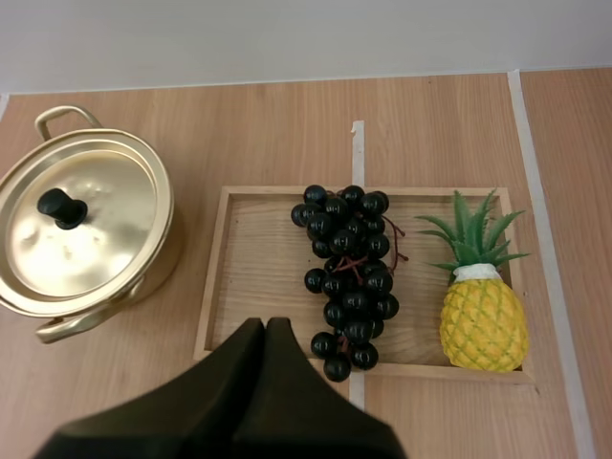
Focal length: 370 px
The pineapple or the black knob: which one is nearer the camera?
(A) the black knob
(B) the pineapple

(B)

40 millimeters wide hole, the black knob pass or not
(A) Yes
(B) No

(A)

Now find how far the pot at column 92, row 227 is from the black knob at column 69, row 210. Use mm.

20 millimeters.

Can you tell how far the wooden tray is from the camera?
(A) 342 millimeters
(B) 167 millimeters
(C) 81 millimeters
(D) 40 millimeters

(A)

